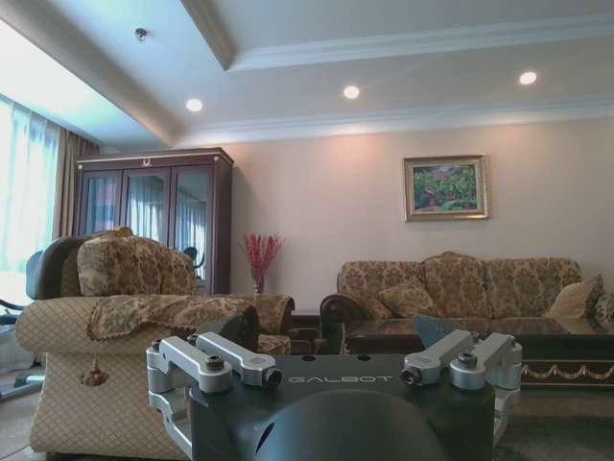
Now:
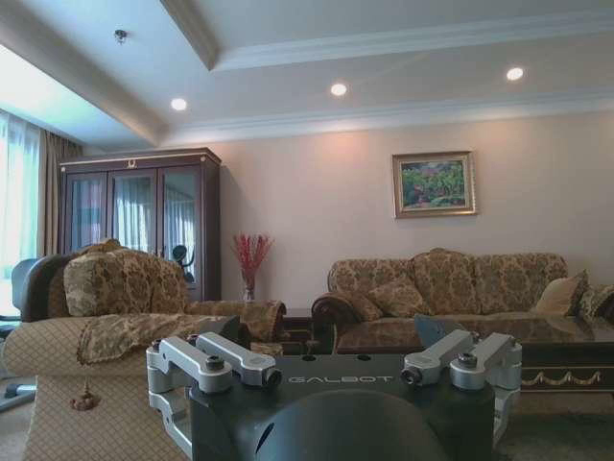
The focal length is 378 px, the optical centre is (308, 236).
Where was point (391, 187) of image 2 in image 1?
[403, 190]
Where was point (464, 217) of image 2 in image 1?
[476, 221]
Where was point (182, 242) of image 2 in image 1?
[193, 241]
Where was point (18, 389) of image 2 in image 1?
[27, 379]
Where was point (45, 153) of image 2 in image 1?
[64, 151]
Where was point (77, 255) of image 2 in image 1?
[91, 238]
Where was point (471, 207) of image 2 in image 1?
[483, 212]
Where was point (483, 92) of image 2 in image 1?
[495, 97]
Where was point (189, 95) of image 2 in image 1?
[204, 95]
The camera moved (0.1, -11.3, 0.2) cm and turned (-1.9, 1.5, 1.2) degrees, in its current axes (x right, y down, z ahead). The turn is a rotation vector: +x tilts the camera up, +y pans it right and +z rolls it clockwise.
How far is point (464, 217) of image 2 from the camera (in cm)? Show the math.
Match in image 1: (476, 221)
Lens distortion: small
Without the rotation = (476, 221) rotated by (1.9, -1.5, -1.2) degrees = (464, 205)
Parallax in y = 205 - 217 = -12 px
Pixels from centre = 205 - 236 = -31 px
Depth = (focal length * move down - pixels from centre * move ahead) / parallax = (378 * (-11.3) - (-31) * 0.2) / (-12) = (-4271.4 - (-6.2)) / (-12) = -4265.2 / (-12) = 355.4 cm
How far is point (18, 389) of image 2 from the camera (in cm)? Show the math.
Match in image 1: (27, 379)
Lens distortion: small
Without the rotation = (27, 379) rotated by (1.9, -1.5, -1.2) degrees = (18, 373)
Parallax in y = 373 - 389 = -16 px
Pixels from centre = 373 - 236 = 137 px
Depth = (focal length * move down - pixels from centre * move ahead) / parallax = (378 * (-11.3) - 137 * 0.2) / (-16) = (-4271.4 - 27.4) / (-16) = -4298.8 / (-16) = 268.7 cm
